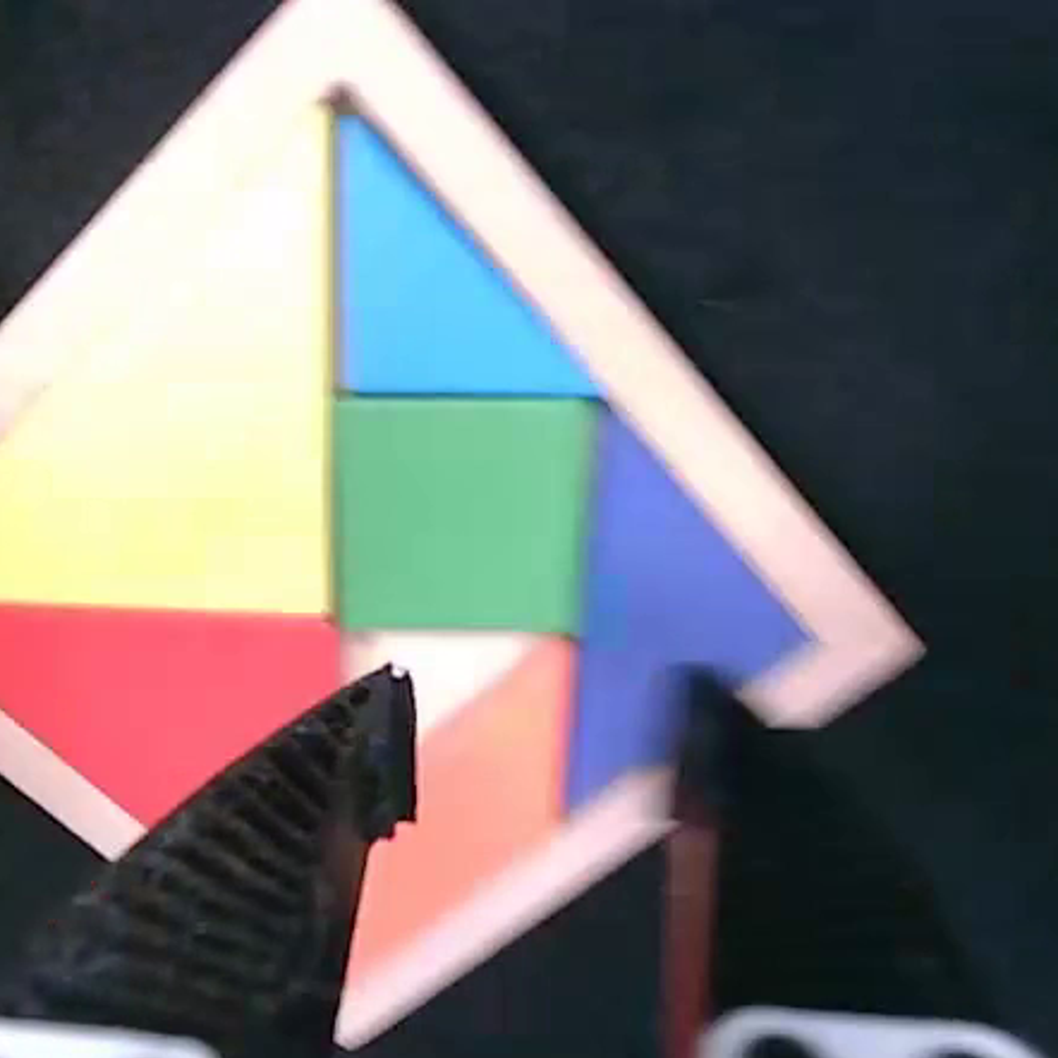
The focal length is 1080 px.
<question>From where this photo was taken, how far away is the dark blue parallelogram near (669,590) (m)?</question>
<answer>Approximately 0.157 meters.</answer>
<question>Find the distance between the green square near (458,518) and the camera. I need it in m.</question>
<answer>About 0.153 meters.</answer>
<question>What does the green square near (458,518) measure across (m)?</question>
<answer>It measures about 0.035 meters.</answer>
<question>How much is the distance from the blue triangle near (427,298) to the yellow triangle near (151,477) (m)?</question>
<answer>Estimated: 0.047 meters.</answer>
